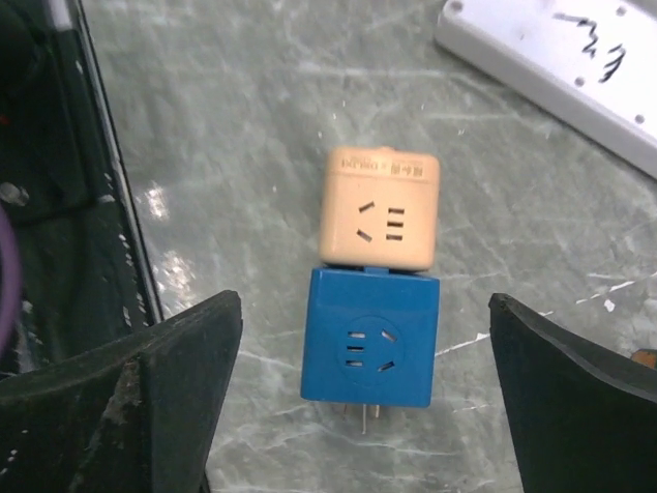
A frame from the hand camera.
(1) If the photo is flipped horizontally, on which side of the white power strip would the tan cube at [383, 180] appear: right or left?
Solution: Right.
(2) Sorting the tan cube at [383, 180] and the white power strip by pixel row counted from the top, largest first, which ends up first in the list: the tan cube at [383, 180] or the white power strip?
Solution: The tan cube.
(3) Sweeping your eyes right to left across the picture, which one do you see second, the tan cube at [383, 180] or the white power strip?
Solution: The tan cube.
